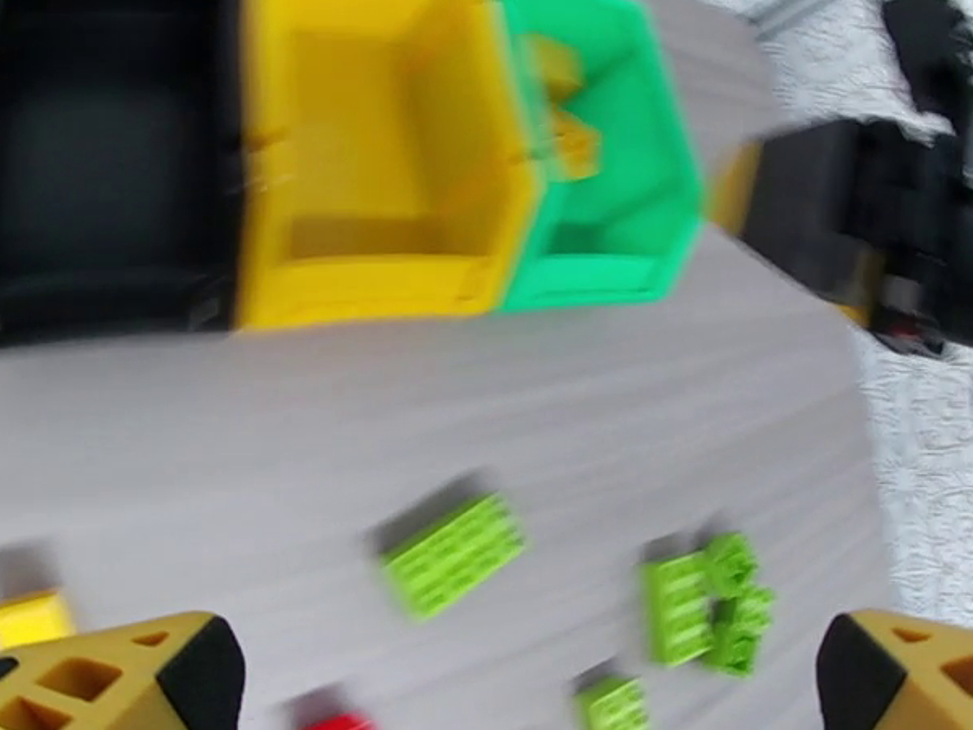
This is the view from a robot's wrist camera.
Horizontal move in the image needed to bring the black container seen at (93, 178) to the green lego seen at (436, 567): right.
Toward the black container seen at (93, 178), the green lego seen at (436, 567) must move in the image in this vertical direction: up.
